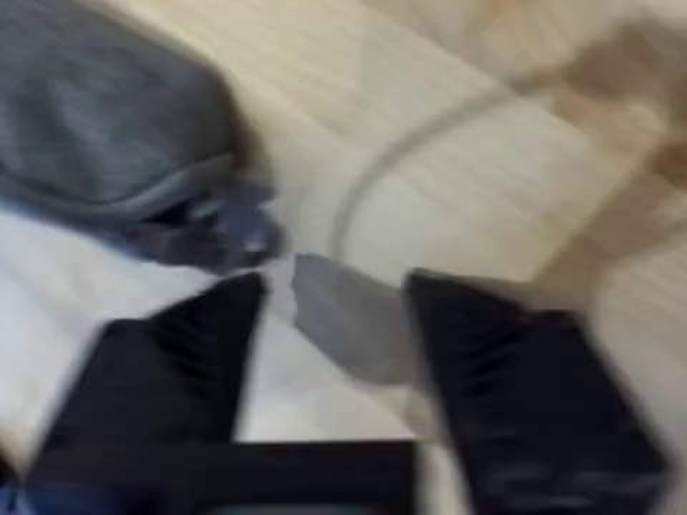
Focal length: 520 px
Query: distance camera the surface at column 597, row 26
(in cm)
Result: 15.3 centimetres
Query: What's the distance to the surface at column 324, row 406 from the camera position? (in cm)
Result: 24.3 centimetres
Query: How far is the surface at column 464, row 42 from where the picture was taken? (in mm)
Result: 170 millimetres
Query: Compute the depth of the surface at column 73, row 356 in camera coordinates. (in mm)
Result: 320 millimetres
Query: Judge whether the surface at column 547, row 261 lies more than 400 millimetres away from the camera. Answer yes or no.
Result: no
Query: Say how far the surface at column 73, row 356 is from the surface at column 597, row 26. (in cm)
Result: 32.0 centimetres
